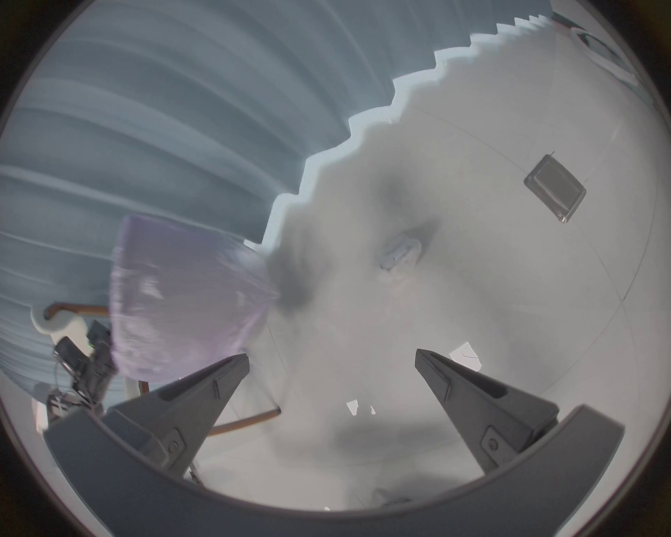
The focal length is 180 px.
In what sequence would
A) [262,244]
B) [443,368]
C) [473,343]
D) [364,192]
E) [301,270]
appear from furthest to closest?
1. [262,244]
2. [301,270]
3. [364,192]
4. [473,343]
5. [443,368]

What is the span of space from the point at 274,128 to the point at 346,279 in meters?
0.46

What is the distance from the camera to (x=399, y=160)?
1.290 ft

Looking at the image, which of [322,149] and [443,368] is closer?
[443,368]

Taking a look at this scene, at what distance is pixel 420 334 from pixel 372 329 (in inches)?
4.09

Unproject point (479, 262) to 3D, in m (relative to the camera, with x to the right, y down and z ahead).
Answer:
(0.262, -0.012, 0.273)

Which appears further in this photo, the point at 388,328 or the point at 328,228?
the point at 328,228

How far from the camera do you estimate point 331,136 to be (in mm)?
445

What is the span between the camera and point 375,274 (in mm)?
392

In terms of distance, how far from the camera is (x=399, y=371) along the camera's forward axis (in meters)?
0.32

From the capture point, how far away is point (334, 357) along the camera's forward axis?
41.5cm

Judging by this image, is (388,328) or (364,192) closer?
(388,328)

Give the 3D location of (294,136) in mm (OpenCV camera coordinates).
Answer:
(-119, -382, 448)

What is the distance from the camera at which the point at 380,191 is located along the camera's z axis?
0.41 metres

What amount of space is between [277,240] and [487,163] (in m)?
0.63

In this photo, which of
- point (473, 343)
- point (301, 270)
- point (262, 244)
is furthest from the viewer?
point (262, 244)

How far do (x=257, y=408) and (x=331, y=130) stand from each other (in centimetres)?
97.6

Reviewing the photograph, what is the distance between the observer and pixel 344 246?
0.45 meters

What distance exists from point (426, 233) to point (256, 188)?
0.51 m

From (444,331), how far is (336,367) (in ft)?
0.86

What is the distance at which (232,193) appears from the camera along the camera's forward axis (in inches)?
18.92

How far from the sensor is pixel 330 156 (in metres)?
0.52

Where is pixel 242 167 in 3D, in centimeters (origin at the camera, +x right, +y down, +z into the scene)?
(-24.4, -26.5, 40.6)
